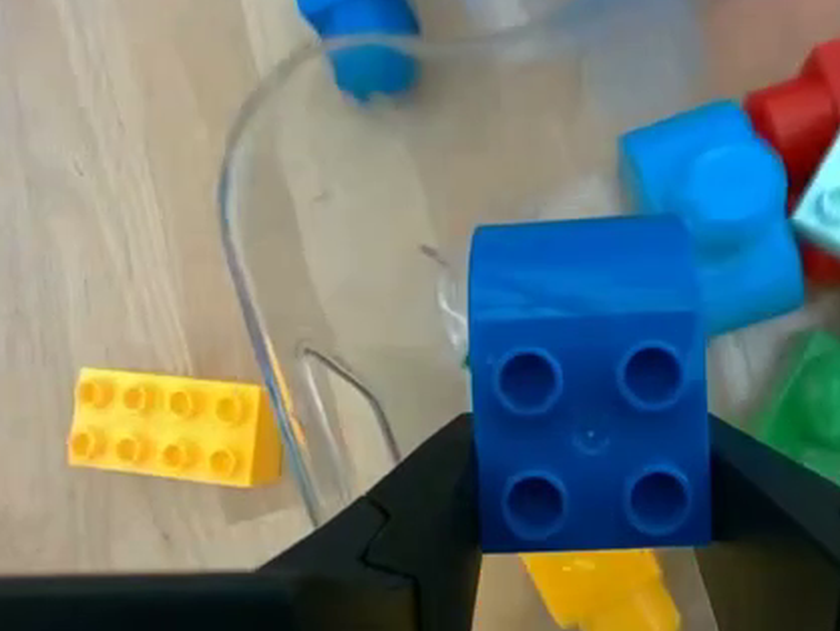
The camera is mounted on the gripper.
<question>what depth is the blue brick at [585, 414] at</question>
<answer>About 8.4cm</answer>
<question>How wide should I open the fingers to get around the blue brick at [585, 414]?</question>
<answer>About 3.1cm</answer>
